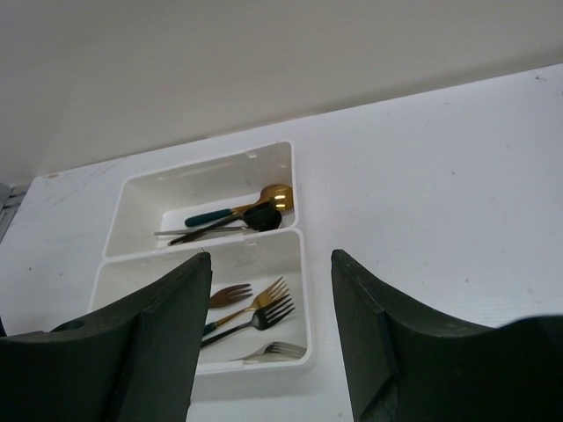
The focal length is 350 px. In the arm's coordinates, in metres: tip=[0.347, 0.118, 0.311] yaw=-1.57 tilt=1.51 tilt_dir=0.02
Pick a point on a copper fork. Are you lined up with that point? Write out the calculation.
Copper fork: at (276, 290)
Spot straight below the gripper: (359, 382)
Offset right in the picture: about -0.089 m
Offset up in the picture: about 0.110 m
Picture right, in the arm's axes = (cos(yaw), sin(yaw)) = (cos(-1.57), sin(-1.57)) = (0.001, -1.000)
Picture up, in the arm's axes = (-sin(yaw), cos(yaw)) = (1.000, 0.001)
Move = offset right * picture right + offset up * picture up = -0.089 * (0.001, -1.000) + 0.110 * (1.000, 0.001) = (0.110, 0.089) m
Target = tip + move = (0.347, 0.118) + (0.110, 0.089) = (0.457, 0.207) m
Distance to move = sqrt(0.110^2 + 0.089^2) = 0.141 m
Lined up (within 0.02 m)? 0.141 >= 0.02, so no
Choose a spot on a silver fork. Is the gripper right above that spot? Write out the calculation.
Silver fork: at (276, 347)
Spot straight below the gripper: (359, 382)
Offset right in the picture: about -0.090 m
Offset up in the picture: about 0.041 m
Picture right, in the arm's axes = (cos(yaw), sin(yaw)) = (cos(-1.57), sin(-1.57)) = (0.001, -1.000)
Picture up, in the arm's axes = (-sin(yaw), cos(yaw)) = (1.000, 0.001)
Move = offset right * picture right + offset up * picture up = -0.090 * (0.001, -1.000) + 0.041 * (1.000, 0.001) = (0.041, 0.090) m
Target = tip + move = (0.347, 0.118) + (0.041, 0.090) = (0.388, 0.208) m
Distance to move = sqrt(0.041^2 + 0.090^2) = 0.099 m
Lined up (within 0.02 m)? 0.099 >= 0.02, so no
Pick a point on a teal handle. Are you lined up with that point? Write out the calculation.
Teal handle: at (202, 219)
Spot straight below the gripper: (359, 382)
Offset right in the picture: about -0.205 m
Offset up in the picture: about 0.237 m
Picture right, in the arm's axes = (cos(yaw), sin(yaw)) = (cos(-1.57), sin(-1.57)) = (0.001, -1.000)
Picture up, in the arm's axes = (-sin(yaw), cos(yaw)) = (1.000, 0.001)
Move = offset right * picture right + offset up * picture up = -0.205 * (0.001, -1.000) + 0.237 * (1.000, 0.001) = (0.237, 0.205) m
Target = tip + move = (0.347, 0.118) + (0.237, 0.205) = (0.584, 0.323) m
Distance to move = sqrt(0.237^2 + 0.205^2) = 0.313 m
Lined up (within 0.02 m)? 0.313 >= 0.02, so no
